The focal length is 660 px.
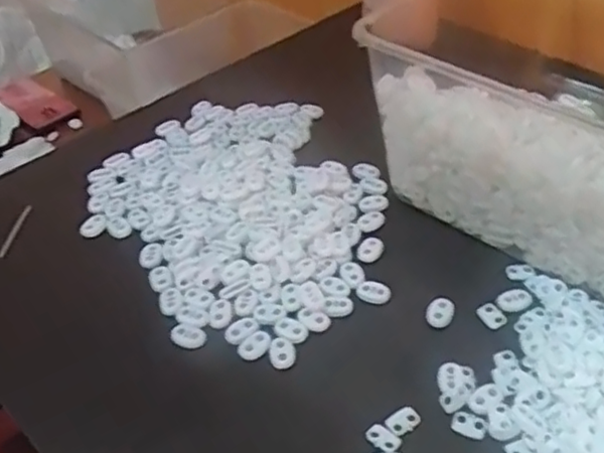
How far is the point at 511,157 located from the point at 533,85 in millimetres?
265

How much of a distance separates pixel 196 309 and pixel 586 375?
0.825 feet

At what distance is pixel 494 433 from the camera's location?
0.367 metres

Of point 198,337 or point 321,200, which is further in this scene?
point 321,200

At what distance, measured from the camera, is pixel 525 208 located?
1.384 ft

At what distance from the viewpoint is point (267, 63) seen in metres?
0.765

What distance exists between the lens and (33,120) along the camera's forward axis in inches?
44.74

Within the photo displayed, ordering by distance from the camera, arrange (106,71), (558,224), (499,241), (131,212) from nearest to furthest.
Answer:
(558,224)
(499,241)
(131,212)
(106,71)

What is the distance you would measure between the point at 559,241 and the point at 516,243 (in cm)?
3.5

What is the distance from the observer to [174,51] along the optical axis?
38.03 inches

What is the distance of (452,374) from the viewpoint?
1.293 ft

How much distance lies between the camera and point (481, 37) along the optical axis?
63.7cm

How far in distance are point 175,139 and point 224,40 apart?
1.533ft

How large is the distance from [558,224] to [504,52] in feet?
0.915

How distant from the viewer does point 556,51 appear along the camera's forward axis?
0.669m

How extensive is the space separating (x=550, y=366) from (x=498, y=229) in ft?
0.371

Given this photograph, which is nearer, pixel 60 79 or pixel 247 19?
pixel 247 19

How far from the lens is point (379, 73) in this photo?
1.514 ft

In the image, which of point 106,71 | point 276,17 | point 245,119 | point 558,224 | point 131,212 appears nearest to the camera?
point 558,224

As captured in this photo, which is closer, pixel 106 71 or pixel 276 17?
pixel 106 71

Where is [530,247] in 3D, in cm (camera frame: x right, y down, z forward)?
(16.1, 1.5, 45.6)

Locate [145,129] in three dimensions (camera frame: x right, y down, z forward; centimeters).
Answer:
(-14.3, -8.9, 61.0)

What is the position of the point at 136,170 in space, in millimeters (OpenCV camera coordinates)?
(-141, -48, 570)
